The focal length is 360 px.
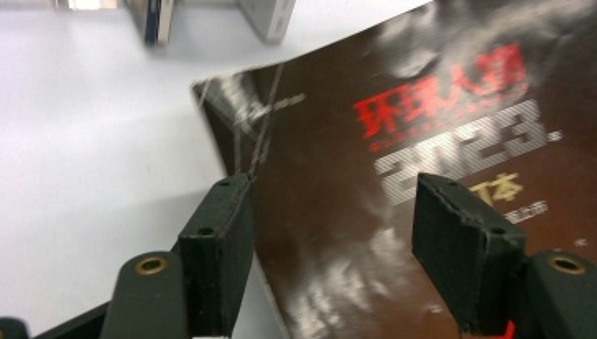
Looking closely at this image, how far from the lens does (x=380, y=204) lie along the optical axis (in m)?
0.160

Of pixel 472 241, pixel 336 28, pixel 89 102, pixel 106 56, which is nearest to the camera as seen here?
pixel 472 241

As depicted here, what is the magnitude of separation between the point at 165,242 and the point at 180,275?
0.127 metres

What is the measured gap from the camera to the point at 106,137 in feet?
0.673

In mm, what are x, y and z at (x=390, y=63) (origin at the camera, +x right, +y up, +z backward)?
(43, 49, -165)

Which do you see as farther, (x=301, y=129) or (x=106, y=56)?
(x=106, y=56)

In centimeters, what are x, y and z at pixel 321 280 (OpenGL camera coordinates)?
(1.0, -4.8, -15.3)

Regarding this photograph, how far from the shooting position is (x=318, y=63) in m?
0.163

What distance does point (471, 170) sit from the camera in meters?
0.163

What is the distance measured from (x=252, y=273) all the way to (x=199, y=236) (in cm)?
11.9

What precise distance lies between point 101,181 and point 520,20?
0.224m

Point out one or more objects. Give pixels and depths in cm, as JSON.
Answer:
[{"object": "magazine", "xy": [418, 142], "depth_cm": 16.3}]

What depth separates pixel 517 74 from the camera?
0.166m

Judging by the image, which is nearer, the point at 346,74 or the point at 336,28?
the point at 346,74

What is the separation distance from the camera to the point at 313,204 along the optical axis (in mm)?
157

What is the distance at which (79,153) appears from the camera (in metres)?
0.195

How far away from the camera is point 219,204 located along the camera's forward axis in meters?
0.084

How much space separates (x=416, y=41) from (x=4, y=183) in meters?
0.211
